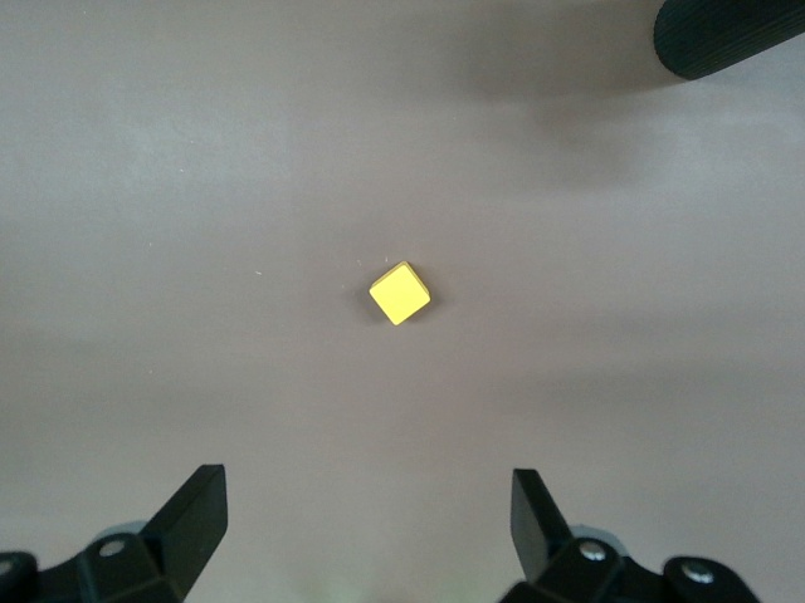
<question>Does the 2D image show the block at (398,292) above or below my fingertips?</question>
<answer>above</answer>
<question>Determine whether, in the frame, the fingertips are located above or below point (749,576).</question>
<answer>above</answer>
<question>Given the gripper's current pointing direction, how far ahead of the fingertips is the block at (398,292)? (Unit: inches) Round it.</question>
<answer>15 inches</answer>
